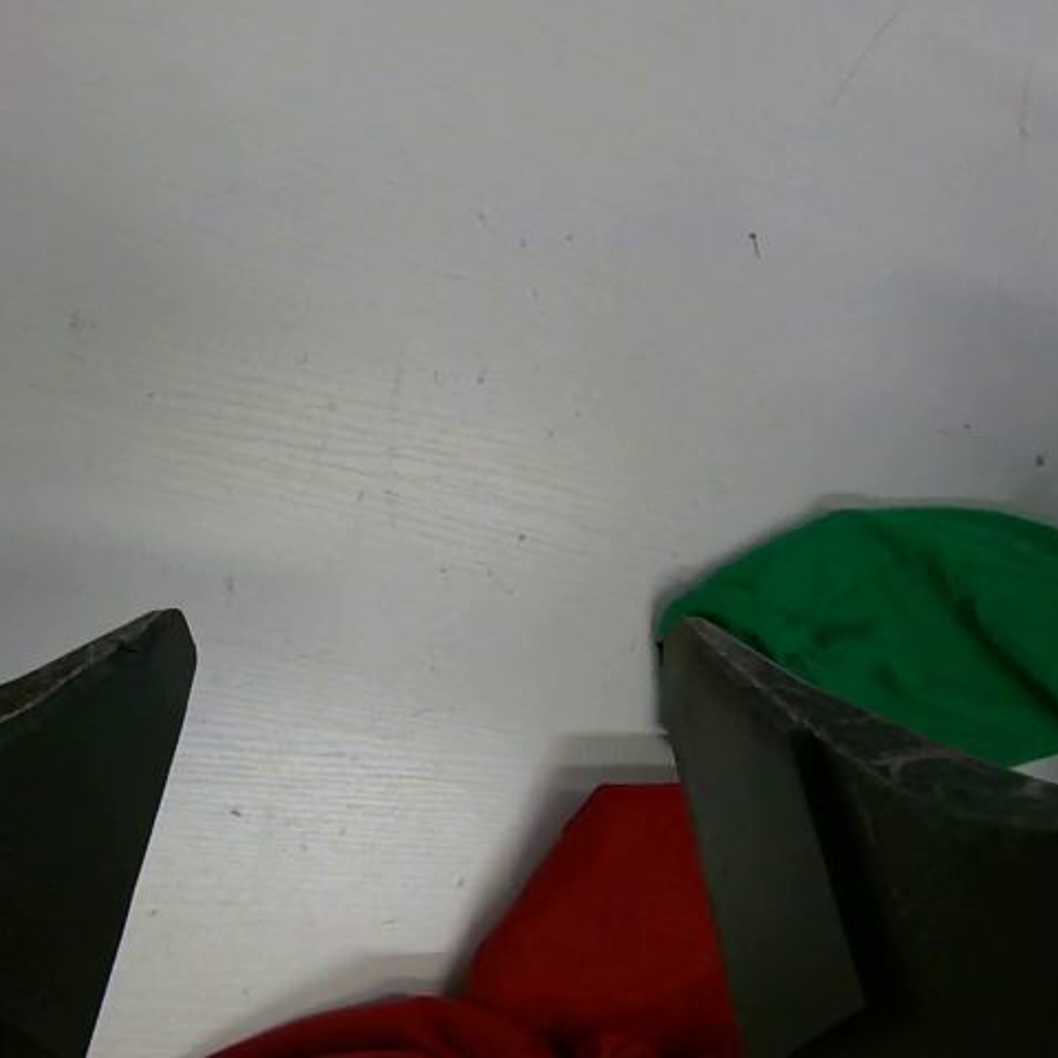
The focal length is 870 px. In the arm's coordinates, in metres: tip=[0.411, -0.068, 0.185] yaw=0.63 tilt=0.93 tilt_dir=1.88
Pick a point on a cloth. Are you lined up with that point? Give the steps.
Cloth: at (1010, 638)
Where the gripper would land, going straight down: (256, 575)
Gap right in the image ~ 0.310 m
Gap up in the image ~ -0.032 m
Image right, in the arm's axes = (cos(yaw), sin(yaw)) = (cos(0.63), sin(0.63)) = (0.808, 0.589)
Image up, in the arm's axes = (-sin(yaw), cos(yaw)) = (-0.589, 0.808)
Move = gap right * image right + gap up * image up = 0.310 * (0.808, 0.589) + (-0.032) * (-0.589, 0.808) = (0.269, 0.157) m
Target = tip + move = (0.411, -0.068) + (0.269, 0.157) = (0.680, 0.089) m
Length of the move = sqrt(0.269**2 + 0.157**2) = 0.311 m
Lined up (within 0.02 m)? 0.311 >= 0.02, so no
